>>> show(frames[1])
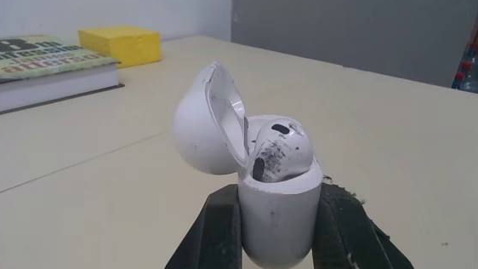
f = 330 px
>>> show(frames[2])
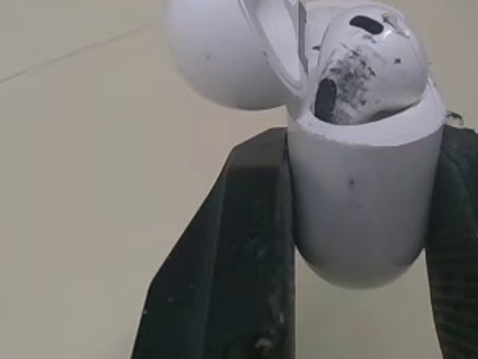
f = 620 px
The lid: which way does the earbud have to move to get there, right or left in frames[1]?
left
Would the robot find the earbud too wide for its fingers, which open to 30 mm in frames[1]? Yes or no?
no
